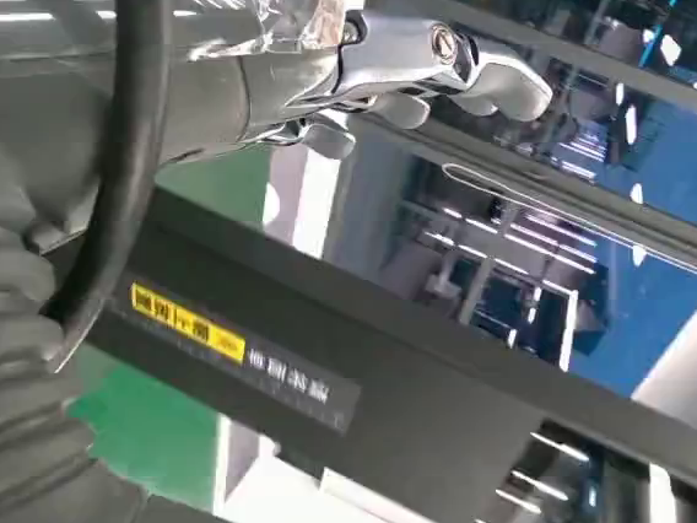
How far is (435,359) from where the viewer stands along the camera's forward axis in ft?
1.020

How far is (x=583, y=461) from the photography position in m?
0.289

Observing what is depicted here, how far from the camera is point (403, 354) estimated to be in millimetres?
318

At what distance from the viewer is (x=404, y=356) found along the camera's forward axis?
31.8 cm
